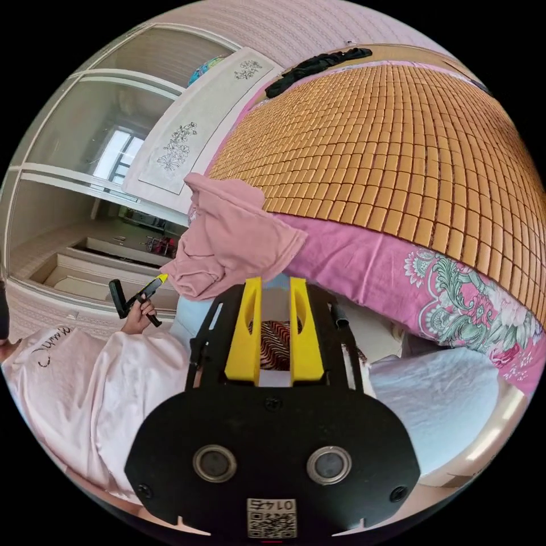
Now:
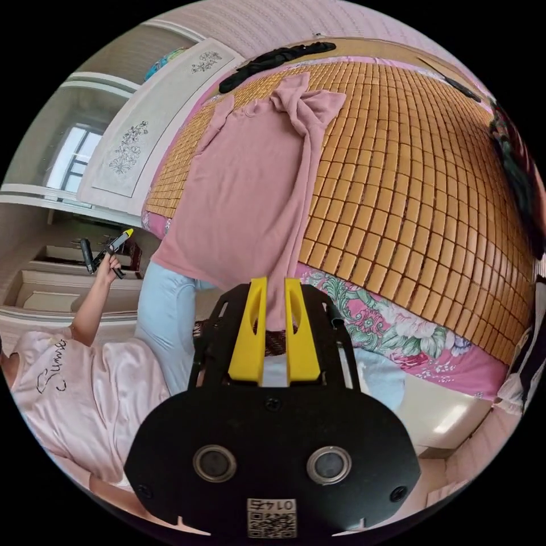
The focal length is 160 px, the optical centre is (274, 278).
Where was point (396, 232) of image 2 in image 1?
[489, 212]
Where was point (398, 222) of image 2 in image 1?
[488, 202]
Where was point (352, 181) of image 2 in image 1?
[440, 162]
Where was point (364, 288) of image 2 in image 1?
[475, 269]
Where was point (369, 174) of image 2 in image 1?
[452, 157]
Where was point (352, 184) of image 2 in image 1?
[440, 164]
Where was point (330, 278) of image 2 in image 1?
[441, 259]
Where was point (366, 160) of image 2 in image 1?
[445, 145]
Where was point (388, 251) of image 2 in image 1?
[488, 229]
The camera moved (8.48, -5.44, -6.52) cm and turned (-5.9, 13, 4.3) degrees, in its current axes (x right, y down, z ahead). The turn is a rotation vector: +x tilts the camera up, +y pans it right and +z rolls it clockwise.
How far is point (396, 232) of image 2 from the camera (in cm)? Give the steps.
Same point in image 1: (489, 212)
Lens distortion: too large to triangulate
Depth by eye: about 18.8 cm
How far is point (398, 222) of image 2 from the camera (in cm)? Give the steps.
Same point in image 1: (488, 202)
Lens distortion: too large to triangulate
Depth by eye: about 18.5 cm
